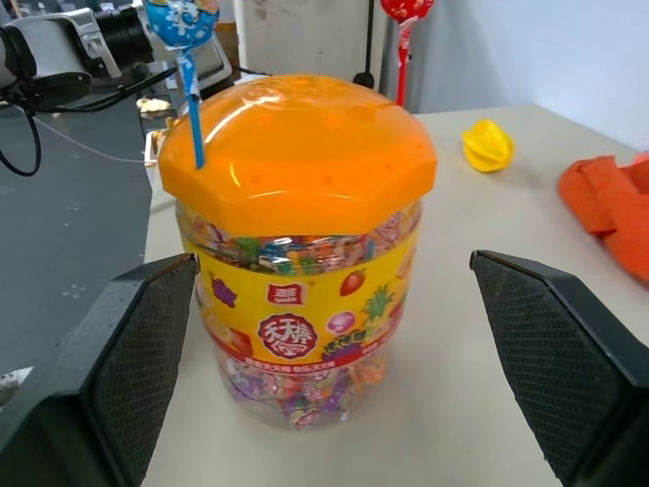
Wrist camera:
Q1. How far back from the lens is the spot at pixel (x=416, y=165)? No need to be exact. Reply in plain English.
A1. Along the camera's viewing axis, the spot at pixel (x=416, y=165) is 18 cm out.

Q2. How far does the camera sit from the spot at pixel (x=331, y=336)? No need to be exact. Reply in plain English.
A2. The spot at pixel (x=331, y=336) lies at roughly 20 cm from the camera.

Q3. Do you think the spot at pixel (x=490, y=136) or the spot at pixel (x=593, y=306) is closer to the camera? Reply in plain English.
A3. Depth-wise, of the spot at pixel (x=490, y=136) and the spot at pixel (x=593, y=306), the nearer is the spot at pixel (x=593, y=306).

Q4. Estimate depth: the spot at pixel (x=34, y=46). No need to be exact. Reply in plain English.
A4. The z-distance from the camera to the spot at pixel (x=34, y=46) is 32 cm.

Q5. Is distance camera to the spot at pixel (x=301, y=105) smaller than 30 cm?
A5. Yes

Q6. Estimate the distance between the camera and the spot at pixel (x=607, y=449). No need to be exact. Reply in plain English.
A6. The spot at pixel (x=607, y=449) sits 6 cm from the camera.

